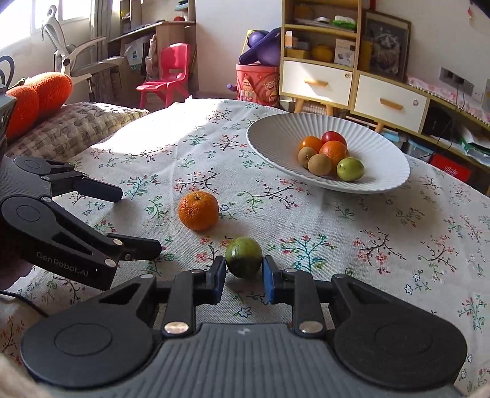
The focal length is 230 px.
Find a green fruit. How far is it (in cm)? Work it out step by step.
Position in the image: (244, 256)
Endpoints: (239, 277), (247, 236)
Size in the image = sqrt((247 - 239)**2 + (277 - 236)**2) = 42 px
Physical size ~ 2.6 cm
Distance from the camera = focal length * physical size / size in the image = 230 * 2.6 / 42 = 14.2 cm
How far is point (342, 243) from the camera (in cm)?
18.2
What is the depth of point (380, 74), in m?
0.847
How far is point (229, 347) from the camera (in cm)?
4.9
